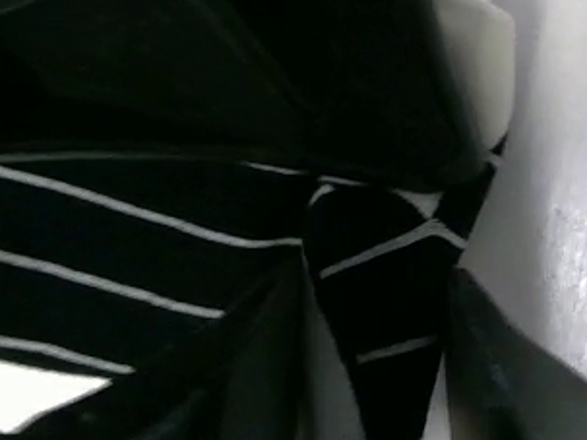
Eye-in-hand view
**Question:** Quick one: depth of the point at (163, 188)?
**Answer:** 16.0 cm or so.

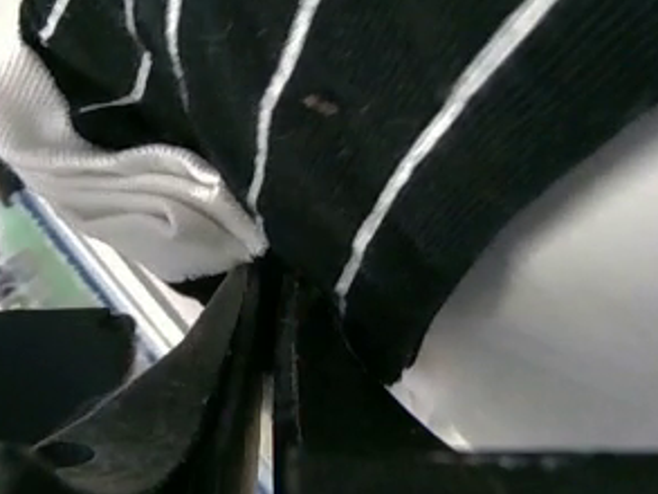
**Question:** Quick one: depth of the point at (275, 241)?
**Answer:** 13.1 cm or so.

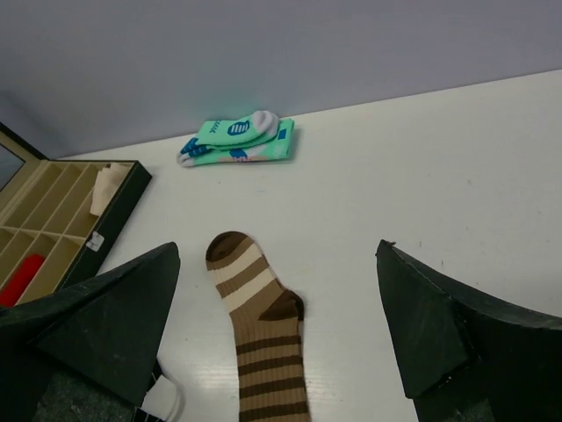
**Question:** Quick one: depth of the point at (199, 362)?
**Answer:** 43.6 cm or so.

